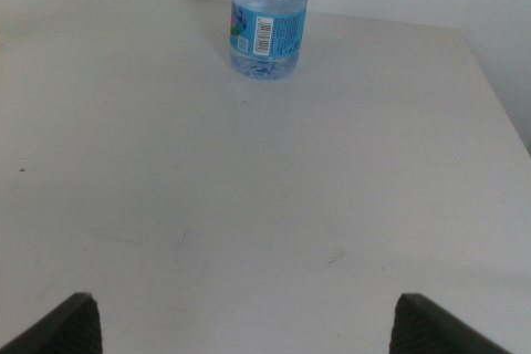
1. Alignment to the bottle at (268, 14), two components please: lateral and vertical. A rough figure will do.
Right by 0.03 m, up by 0.07 m.
2. Distance of the bottle at (268, 14) from the lens? A rough figure will do.
0.43 m.
